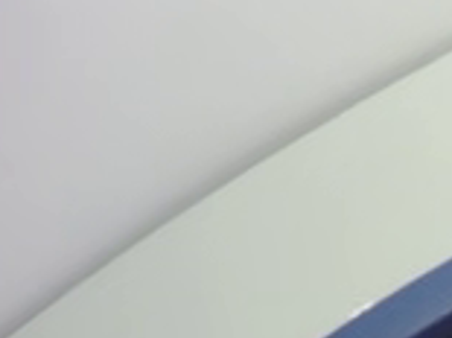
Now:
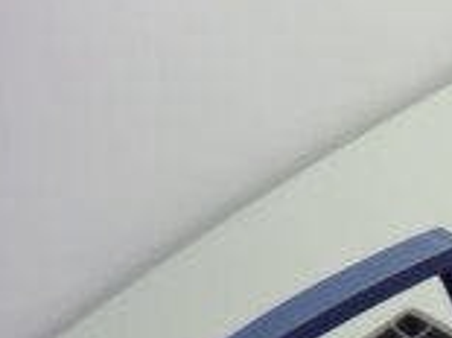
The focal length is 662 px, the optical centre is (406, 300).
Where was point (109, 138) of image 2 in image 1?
[129, 72]
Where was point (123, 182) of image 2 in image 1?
[145, 121]
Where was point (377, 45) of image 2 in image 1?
out of view
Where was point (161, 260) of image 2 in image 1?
[184, 208]
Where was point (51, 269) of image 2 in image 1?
[62, 217]
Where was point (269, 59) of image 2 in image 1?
out of view
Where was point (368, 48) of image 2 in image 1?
out of view
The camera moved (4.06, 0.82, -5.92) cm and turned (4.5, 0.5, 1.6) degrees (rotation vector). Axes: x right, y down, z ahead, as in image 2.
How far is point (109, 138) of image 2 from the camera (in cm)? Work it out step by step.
Match in image 1: (129, 72)
Lens distortion: too large to triangulate
Estimated depth ~ 61.5 cm
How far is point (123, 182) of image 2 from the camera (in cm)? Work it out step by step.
Match in image 1: (145, 121)
Lens distortion: too large to triangulate
Estimated depth ~ 64.6 cm
